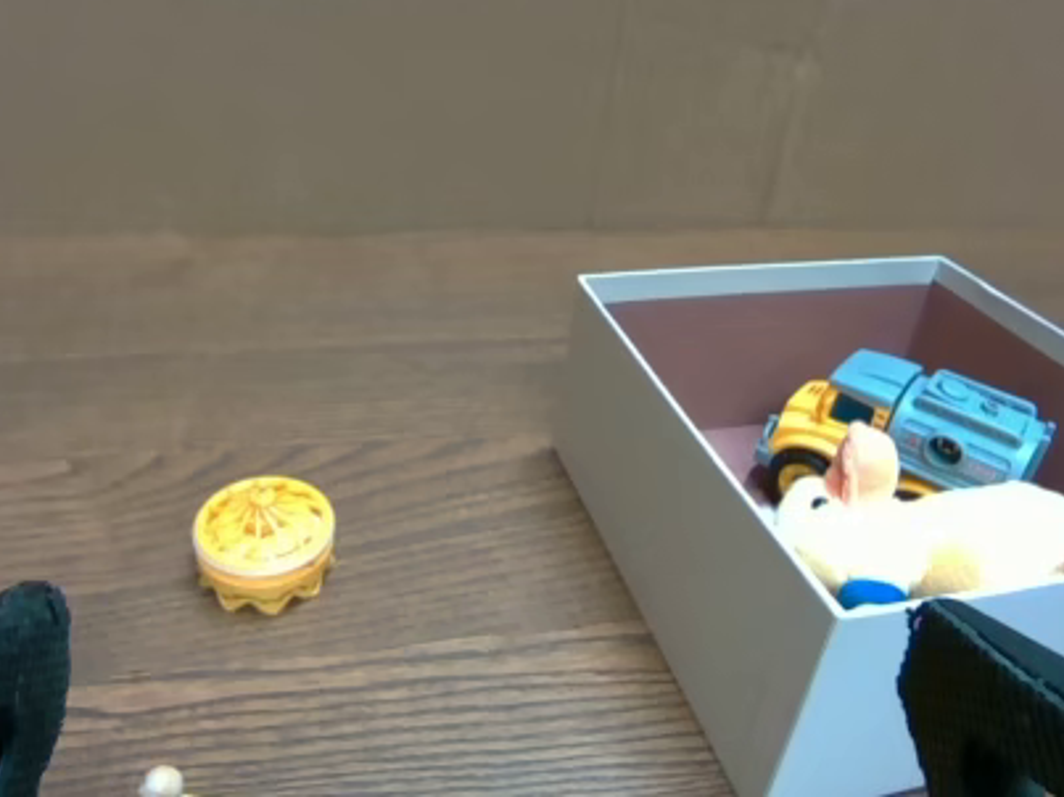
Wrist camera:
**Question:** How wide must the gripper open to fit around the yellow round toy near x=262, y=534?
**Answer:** 1.9 inches or so.

